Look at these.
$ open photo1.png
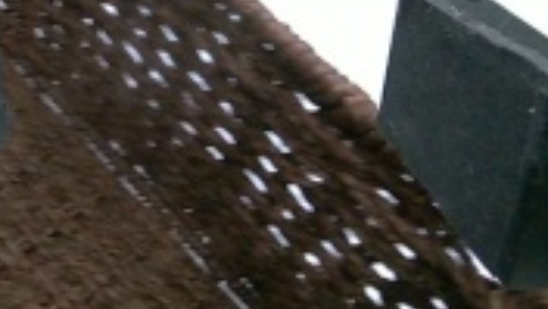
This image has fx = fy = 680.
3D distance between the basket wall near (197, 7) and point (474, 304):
93 mm
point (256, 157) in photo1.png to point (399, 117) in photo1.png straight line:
72 mm
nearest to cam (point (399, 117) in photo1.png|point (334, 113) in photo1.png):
point (399, 117) in photo1.png
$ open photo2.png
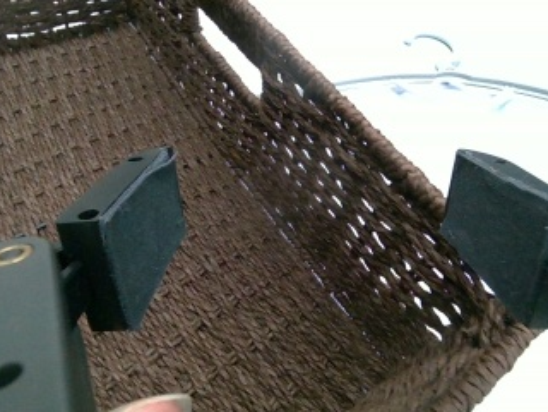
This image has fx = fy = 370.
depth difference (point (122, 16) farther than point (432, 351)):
191 mm
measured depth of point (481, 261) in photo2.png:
91 mm
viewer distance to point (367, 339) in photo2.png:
212 mm
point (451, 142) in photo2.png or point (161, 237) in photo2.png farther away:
point (451, 142) in photo2.png
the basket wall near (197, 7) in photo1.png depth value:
171 mm
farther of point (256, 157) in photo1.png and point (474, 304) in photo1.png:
point (256, 157) in photo1.png
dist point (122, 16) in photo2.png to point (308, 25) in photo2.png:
179 mm
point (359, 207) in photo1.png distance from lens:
170 mm
